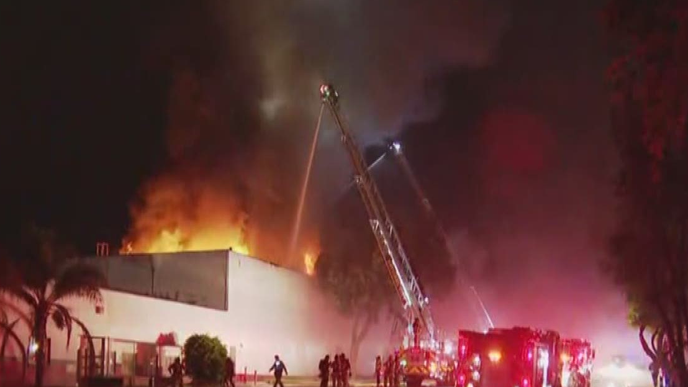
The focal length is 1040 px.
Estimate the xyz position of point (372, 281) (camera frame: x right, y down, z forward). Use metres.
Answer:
(1.87, 5.70, 67.63)

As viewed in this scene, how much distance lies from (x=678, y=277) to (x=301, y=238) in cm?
4707

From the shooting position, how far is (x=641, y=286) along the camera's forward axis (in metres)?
34.4

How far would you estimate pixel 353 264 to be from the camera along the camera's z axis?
223 feet

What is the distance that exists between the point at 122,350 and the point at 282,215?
77.2ft

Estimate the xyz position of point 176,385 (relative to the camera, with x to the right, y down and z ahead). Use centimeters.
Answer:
(-655, 748, 4000)

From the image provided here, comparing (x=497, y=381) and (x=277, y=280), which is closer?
(x=497, y=381)

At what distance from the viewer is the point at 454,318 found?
79.4m

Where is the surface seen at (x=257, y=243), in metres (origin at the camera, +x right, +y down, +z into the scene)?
(-5.74, 3.33, 68.59)

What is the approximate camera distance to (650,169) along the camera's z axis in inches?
844

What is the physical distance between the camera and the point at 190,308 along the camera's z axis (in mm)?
53529

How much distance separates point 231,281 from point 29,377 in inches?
743

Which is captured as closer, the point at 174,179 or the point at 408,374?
the point at 408,374

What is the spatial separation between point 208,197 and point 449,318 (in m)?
21.8

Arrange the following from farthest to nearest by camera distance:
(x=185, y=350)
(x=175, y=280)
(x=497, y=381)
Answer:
(x=175, y=280), (x=185, y=350), (x=497, y=381)

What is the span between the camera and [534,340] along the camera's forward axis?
30.2 meters

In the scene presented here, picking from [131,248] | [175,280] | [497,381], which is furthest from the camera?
[131,248]

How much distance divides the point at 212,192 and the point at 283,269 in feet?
24.6

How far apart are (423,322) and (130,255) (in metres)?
19.1

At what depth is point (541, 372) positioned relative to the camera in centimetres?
3070

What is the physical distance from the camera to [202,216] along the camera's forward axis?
67.7 m

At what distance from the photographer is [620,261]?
34.1m
